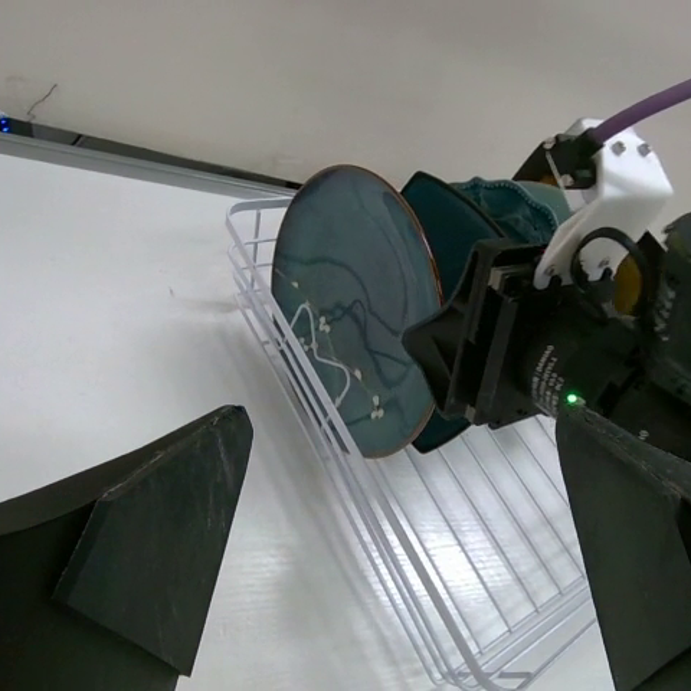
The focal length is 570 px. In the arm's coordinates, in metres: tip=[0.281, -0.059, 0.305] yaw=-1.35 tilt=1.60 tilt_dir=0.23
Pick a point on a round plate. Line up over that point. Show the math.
Round plate: pixel (354, 308)
Going straight down, the gripper lands at: (249, 665)
Offset right in the picture: about 0.017 m
Offset up in the picture: about 0.204 m
Picture right, in the arm's axes = (cos(yaw), sin(yaw)) = (cos(-1.35), sin(-1.35)) = (0.219, -0.976)
Picture up, in the arm's axes = (-sin(yaw), cos(yaw)) = (0.976, 0.219)
Move = offset right * picture right + offset up * picture up = 0.017 * (0.219, -0.976) + 0.204 * (0.976, 0.219) = (0.203, 0.028) m
New position = tip + move = (0.281, -0.059) + (0.203, 0.028) = (0.484, -0.031) m
Distance to move = sqrt(0.203^2 + 0.028^2) = 0.205 m
Lined up already (within 0.02 m)? 0.205 >= 0.02, so no
